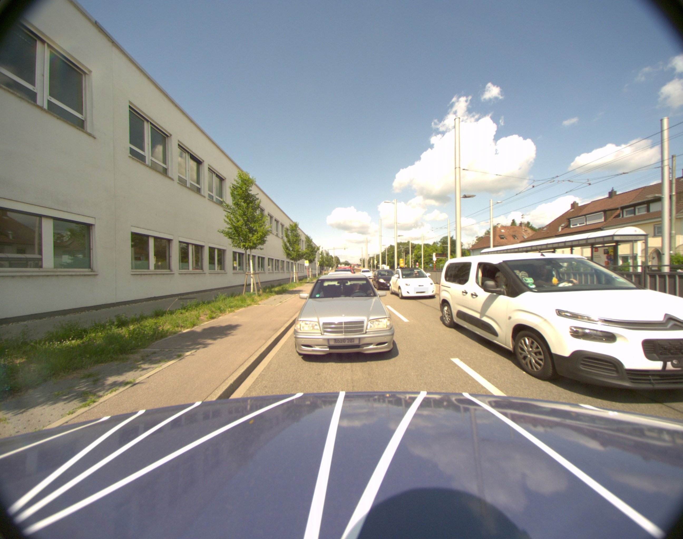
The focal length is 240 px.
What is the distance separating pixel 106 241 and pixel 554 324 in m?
12.5

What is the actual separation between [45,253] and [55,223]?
92 centimetres

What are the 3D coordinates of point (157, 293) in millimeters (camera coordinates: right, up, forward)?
(-8424, -961, 10930)

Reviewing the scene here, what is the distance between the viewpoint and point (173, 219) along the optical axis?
12.0 m

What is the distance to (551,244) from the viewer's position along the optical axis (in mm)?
17029

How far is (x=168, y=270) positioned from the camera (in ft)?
39.0

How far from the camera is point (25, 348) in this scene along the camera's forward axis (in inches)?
165

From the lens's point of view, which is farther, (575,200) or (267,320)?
(575,200)

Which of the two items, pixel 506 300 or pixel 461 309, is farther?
pixel 461 309

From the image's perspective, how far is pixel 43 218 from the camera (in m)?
6.80

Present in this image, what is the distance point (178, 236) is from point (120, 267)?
3.67 meters

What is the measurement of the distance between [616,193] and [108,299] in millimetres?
52003

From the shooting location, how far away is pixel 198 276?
13998mm

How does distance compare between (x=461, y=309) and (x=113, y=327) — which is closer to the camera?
(x=461, y=309)

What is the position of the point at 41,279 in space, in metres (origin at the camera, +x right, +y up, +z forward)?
(-8.42, -0.20, 6.70)

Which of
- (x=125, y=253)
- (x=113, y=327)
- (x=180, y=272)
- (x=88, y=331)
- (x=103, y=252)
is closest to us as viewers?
(x=88, y=331)

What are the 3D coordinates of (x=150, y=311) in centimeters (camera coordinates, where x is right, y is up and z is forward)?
(-707, -144, 882)

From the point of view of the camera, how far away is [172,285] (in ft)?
39.0

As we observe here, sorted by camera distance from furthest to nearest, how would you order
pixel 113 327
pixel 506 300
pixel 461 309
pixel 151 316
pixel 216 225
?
pixel 216 225 → pixel 151 316 → pixel 113 327 → pixel 461 309 → pixel 506 300

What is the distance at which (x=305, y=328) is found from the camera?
3.82 meters

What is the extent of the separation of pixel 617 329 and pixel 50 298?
12194mm

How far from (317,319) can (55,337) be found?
5.40 metres

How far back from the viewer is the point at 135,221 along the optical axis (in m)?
9.81
